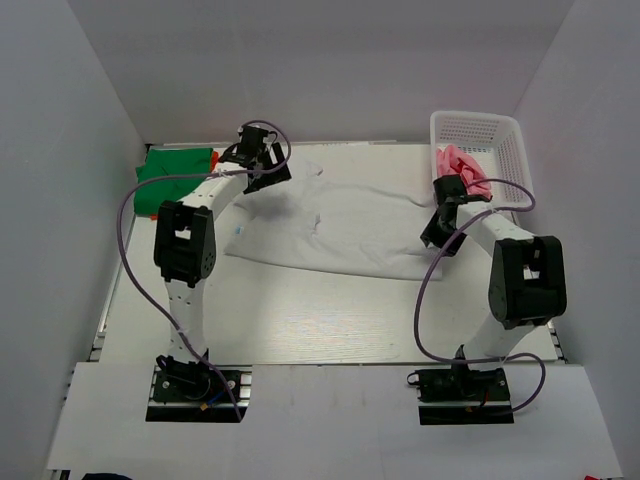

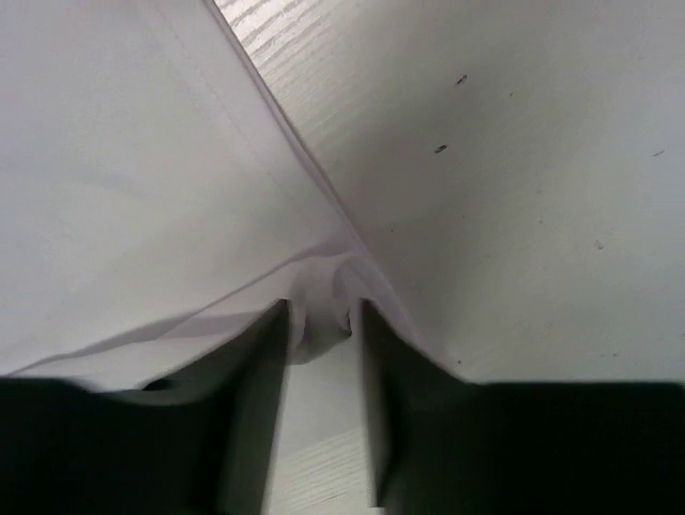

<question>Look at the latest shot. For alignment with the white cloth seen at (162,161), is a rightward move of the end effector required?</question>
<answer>no</answer>
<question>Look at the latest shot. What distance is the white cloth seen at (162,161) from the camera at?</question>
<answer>145 millimetres</answer>
